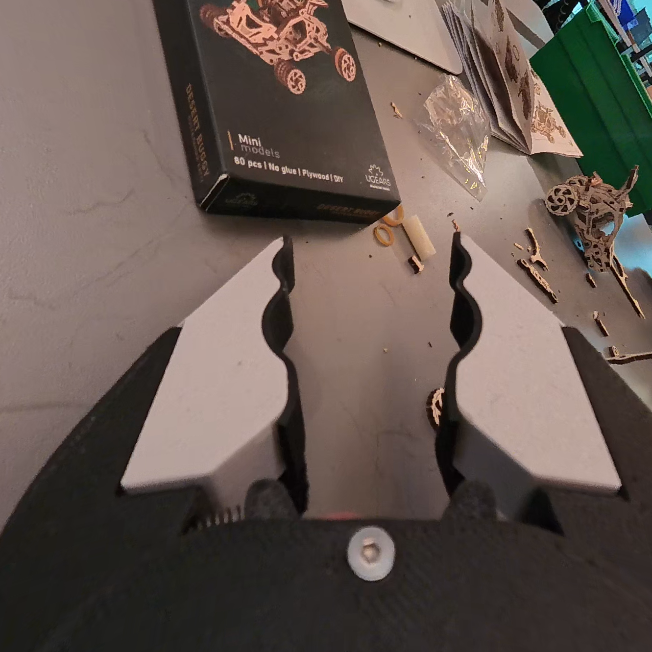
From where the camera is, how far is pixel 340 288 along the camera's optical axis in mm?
180

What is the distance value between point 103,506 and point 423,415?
14.7 centimetres

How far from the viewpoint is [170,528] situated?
0.204 ft

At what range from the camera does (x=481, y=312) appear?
9.1 centimetres

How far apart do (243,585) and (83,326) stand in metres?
0.094

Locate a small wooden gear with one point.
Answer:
(435, 409)

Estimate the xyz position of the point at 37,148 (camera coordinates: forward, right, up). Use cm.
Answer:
(12.4, -8.5, 5.4)

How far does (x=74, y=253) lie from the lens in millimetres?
123

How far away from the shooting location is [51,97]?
0.130m

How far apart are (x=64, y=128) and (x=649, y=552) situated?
0.175 m

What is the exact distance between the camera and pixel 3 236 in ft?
0.377

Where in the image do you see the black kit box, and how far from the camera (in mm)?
[259,53], 154 mm

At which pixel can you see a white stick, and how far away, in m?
(417, 239), 0.215 m

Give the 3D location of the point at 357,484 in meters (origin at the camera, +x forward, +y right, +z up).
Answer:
(0.158, 0.014, -0.059)

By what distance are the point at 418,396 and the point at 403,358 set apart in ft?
0.062

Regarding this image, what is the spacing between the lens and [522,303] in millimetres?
93

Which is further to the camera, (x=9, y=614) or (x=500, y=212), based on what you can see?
(x=500, y=212)

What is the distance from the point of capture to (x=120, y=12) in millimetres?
152
